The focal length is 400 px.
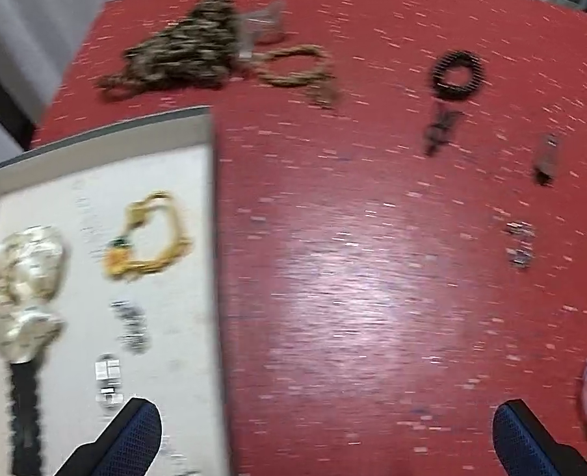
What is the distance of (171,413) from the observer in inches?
8.08

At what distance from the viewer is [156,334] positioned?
0.739 ft

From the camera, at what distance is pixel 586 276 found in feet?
0.74

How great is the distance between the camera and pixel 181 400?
0.21 m

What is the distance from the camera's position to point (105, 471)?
72mm

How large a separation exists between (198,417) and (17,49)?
0.58 m

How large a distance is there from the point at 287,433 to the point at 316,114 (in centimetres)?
22.0

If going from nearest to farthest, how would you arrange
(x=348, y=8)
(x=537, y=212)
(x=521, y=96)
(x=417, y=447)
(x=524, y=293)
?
(x=417, y=447) < (x=524, y=293) < (x=537, y=212) < (x=521, y=96) < (x=348, y=8)

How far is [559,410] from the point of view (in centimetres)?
19.0

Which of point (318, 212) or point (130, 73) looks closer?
point (318, 212)

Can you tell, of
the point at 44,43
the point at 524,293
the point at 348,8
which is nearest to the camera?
the point at 524,293

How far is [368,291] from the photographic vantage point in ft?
0.76

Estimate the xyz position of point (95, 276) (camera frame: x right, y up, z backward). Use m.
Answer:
(-0.132, -0.022, -0.243)

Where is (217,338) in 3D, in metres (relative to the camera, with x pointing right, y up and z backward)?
(-0.043, -0.055, -0.218)

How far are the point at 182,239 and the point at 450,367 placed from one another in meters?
0.18

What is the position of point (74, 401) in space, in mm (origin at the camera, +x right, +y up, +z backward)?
(-140, -97, -210)

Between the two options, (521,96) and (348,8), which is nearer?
(521,96)

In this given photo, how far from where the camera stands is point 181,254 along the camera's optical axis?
0.25 metres

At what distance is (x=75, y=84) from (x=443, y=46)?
1.165 feet

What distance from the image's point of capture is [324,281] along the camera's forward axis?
0.775 ft

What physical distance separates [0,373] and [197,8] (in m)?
0.34

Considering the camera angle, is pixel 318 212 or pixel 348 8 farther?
pixel 348 8

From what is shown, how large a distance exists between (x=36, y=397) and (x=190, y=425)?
113 millimetres
